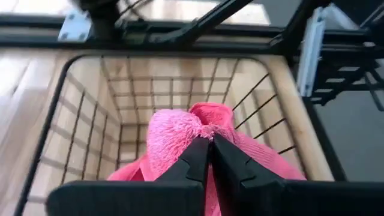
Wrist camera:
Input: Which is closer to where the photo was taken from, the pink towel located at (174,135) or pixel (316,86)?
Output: pink towel located at (174,135)
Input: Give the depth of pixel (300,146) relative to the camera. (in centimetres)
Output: 31.2
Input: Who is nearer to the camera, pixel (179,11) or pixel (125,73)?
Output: pixel (125,73)
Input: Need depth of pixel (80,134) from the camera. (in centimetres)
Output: 28.5
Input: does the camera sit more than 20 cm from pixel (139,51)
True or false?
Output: true
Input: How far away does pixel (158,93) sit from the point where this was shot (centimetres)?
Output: 33.7
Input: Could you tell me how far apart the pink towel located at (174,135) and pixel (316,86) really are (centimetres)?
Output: 51.1
